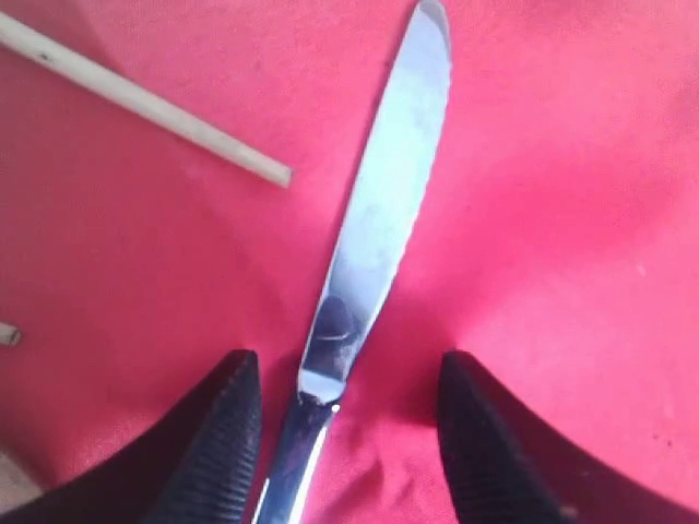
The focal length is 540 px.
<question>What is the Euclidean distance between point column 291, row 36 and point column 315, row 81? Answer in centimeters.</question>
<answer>roughly 1.3 cm</answer>
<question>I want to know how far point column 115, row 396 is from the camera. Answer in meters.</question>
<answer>It's roughly 0.121 m from the lens.</answer>
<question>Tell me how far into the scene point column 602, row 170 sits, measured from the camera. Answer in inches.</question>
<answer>Its depth is about 5.2 in.</answer>
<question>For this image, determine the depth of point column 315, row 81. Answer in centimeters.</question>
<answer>Maybe 13.2 cm.</answer>
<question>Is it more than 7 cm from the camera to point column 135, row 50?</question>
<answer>Yes.</answer>
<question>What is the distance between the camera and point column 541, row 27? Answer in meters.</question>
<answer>The camera is 0.135 m from point column 541, row 27.</answer>
